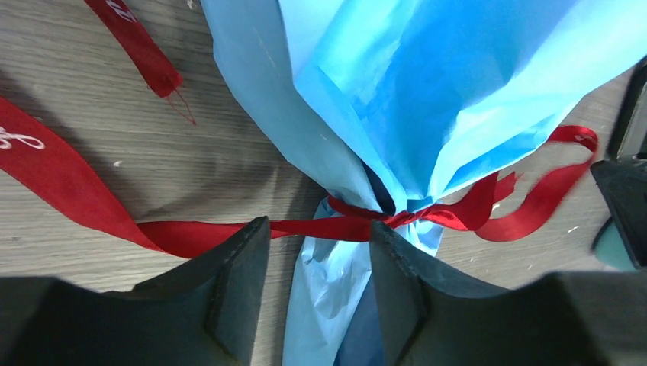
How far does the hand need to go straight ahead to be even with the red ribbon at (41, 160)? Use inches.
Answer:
0.2in.
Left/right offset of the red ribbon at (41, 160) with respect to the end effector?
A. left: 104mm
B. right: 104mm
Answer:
A
